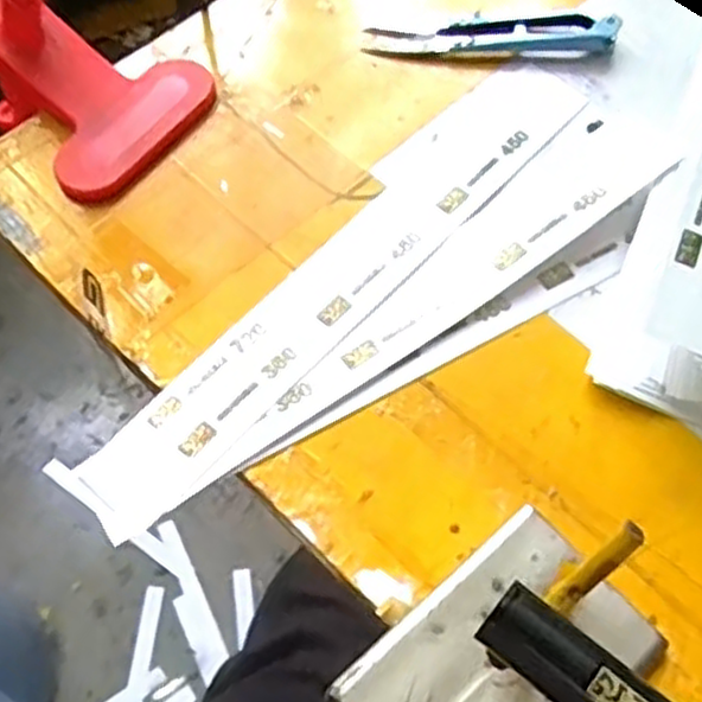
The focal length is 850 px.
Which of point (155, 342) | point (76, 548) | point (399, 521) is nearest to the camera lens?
point (399, 521)

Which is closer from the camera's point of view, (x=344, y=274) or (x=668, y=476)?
(x=668, y=476)

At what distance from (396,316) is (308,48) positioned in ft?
0.430

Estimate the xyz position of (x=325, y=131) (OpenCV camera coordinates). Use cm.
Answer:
(-1.0, -8.6, 33.5)

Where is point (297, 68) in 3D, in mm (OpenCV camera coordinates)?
(-22, -115, 349)

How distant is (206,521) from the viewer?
0.993m

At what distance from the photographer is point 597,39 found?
35.0cm

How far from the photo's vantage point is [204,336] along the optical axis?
0.292 meters

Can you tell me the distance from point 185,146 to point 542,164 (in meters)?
0.137

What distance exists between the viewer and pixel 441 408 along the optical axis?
0.281 meters

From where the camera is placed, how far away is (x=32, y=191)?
1.042 feet

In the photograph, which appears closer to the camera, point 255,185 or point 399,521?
point 399,521

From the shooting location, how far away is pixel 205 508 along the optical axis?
0.993 m

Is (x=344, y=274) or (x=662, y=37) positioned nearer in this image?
(x=344, y=274)

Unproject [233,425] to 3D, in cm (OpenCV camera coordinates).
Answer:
(-3.8, 2.4, 27.5)

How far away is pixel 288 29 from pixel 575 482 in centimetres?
22.1

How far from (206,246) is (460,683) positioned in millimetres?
173

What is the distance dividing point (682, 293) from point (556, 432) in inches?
2.33

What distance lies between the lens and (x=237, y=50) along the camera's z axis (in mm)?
355

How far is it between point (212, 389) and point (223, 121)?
4.58 inches

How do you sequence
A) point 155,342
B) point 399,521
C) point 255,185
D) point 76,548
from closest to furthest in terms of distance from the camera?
point 399,521, point 155,342, point 255,185, point 76,548

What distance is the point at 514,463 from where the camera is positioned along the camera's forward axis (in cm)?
27.2

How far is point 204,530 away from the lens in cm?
99.0
